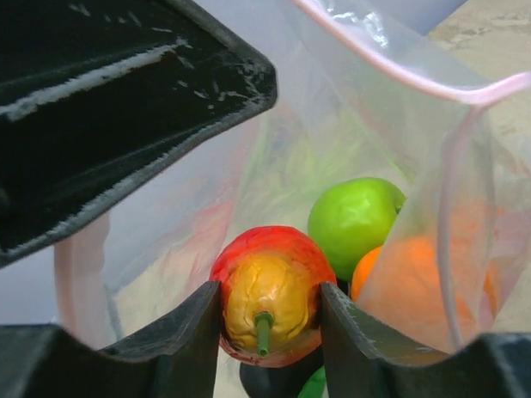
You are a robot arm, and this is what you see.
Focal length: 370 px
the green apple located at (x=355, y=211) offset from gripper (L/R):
Right: 5.9 cm.
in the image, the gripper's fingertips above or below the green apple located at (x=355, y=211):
Below.
